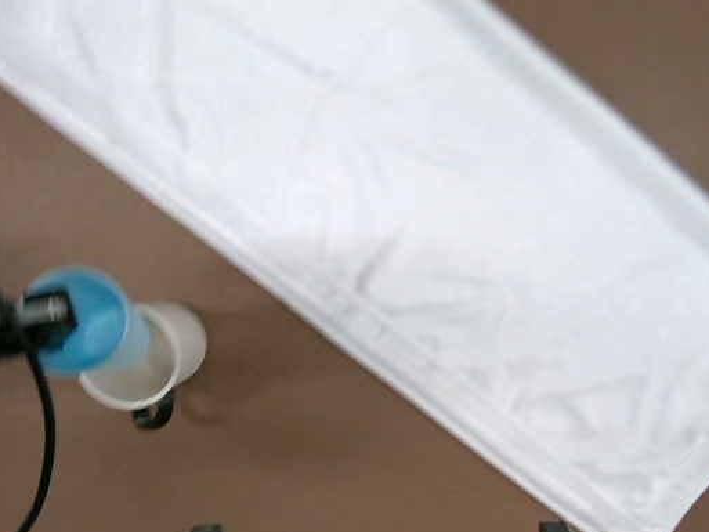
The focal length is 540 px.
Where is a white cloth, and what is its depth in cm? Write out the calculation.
Location: (389, 158)
Edges: (302, 314), (520, 33)
Apparent span = √((520 − 302)² + (314 − 33)²) = 356 px
Real span ≈ 34.2 cm
Distance from the camera = focal length × real span / apparent span = 540 × 34.2 / 356 = 51.9 cm
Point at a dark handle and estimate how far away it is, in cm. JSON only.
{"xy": [161, 415], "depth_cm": 52.1}
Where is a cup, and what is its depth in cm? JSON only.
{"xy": [185, 353], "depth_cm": 48.0}
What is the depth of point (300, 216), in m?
0.52
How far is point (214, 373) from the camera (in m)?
0.54
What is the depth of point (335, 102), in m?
0.51
